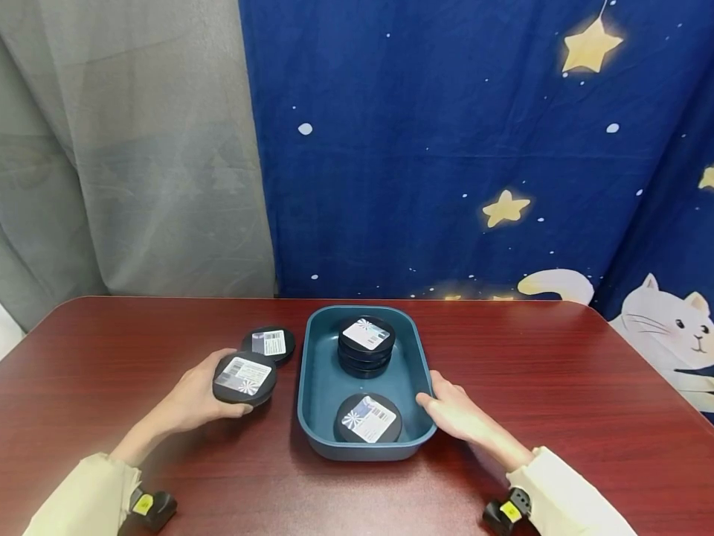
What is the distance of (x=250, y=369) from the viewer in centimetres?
43.9

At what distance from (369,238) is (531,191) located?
271 millimetres

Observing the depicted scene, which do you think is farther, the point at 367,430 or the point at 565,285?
the point at 565,285

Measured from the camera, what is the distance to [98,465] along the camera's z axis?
300mm

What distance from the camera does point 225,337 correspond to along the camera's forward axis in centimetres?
54.0

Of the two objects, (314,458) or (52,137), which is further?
(52,137)

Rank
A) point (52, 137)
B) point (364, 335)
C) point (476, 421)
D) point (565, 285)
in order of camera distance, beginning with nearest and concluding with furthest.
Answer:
point (476, 421) → point (364, 335) → point (52, 137) → point (565, 285)

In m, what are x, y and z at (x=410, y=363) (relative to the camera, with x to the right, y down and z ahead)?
(0.078, 0.155, 0.516)

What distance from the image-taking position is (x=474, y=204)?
56.5 centimetres

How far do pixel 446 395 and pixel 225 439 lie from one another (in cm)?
26.9

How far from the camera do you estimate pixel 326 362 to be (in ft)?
1.74

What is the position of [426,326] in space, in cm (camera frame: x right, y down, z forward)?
(12.3, 11.5, 62.8)

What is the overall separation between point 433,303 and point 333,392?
292mm

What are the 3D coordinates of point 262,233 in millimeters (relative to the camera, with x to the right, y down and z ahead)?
(-151, -60, 559)

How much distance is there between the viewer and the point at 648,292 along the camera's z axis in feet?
1.86

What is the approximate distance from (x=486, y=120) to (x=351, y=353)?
0.40 meters

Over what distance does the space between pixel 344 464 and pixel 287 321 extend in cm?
26.1

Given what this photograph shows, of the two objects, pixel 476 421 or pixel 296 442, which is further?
pixel 296 442

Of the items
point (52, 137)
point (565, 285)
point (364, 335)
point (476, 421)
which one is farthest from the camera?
point (565, 285)

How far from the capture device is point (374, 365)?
0.51 metres

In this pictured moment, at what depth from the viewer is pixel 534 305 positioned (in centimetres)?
71.0

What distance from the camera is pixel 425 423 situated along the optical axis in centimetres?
44.4

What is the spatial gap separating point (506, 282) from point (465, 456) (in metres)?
0.36
